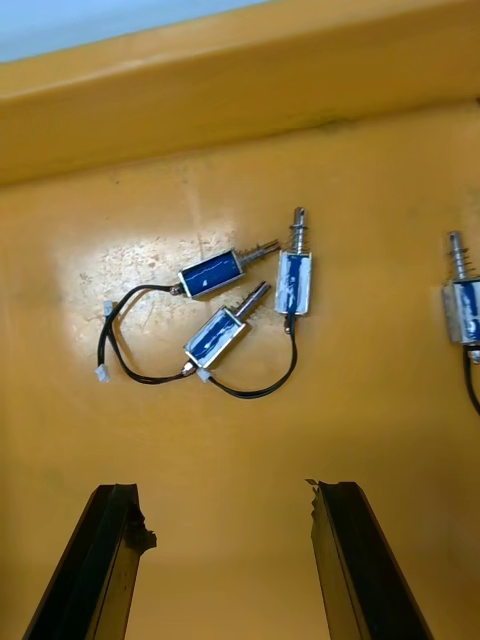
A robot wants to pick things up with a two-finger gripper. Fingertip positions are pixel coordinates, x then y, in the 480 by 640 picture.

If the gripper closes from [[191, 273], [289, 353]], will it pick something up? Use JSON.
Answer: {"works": false, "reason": "blocked"}

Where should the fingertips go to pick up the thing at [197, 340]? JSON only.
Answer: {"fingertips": [[180, 320], [243, 369]]}

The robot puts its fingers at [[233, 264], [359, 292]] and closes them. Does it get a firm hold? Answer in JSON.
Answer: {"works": false, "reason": "blocked"}

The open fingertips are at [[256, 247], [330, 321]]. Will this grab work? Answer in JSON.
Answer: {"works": true}

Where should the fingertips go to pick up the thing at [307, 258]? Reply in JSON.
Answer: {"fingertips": [[257, 243], [336, 320]]}

